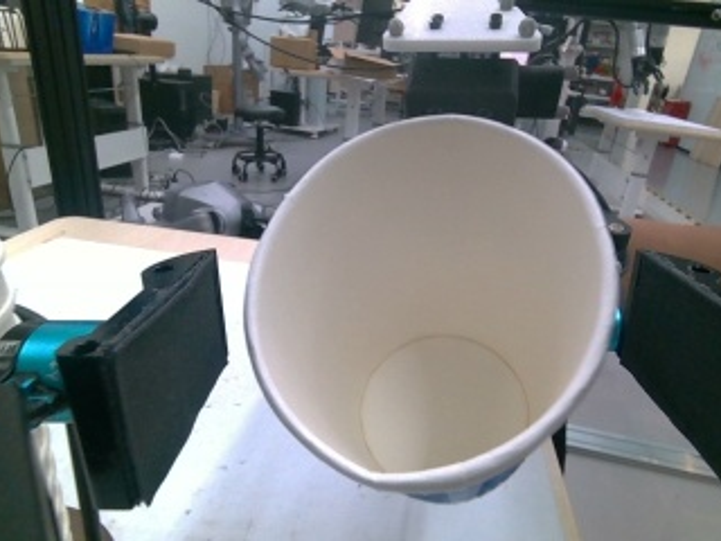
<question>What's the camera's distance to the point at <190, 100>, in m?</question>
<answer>It's roughly 3.593 meters from the lens.</answer>
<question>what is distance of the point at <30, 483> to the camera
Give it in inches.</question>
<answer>2.0 inches, roughly.</answer>
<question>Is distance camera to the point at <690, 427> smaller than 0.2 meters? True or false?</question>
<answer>true</answer>
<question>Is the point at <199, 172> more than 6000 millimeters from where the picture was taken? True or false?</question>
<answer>false</answer>
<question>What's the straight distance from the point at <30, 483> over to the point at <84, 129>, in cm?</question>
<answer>That's roughly 140.4 centimeters.</answer>
